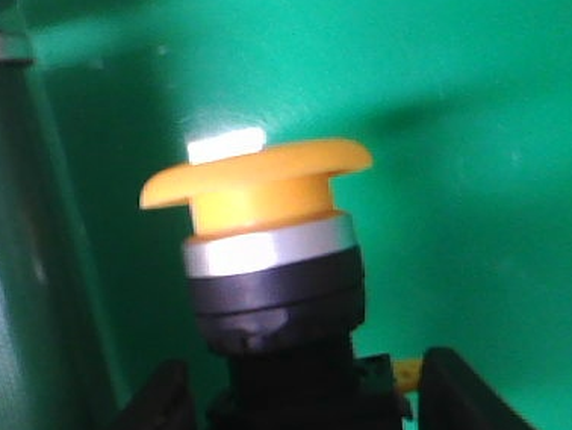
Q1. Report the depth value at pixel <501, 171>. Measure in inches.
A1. Roughly 7.6 inches.

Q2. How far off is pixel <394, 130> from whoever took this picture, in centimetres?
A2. Maybe 19.5 centimetres.

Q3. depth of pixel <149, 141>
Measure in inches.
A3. I'd say 7.8 inches.

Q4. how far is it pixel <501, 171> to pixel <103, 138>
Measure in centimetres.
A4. Close to 10.5 centimetres.

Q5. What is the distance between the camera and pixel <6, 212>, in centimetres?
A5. It's 13.8 centimetres away.

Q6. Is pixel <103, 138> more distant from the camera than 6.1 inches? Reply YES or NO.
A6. YES

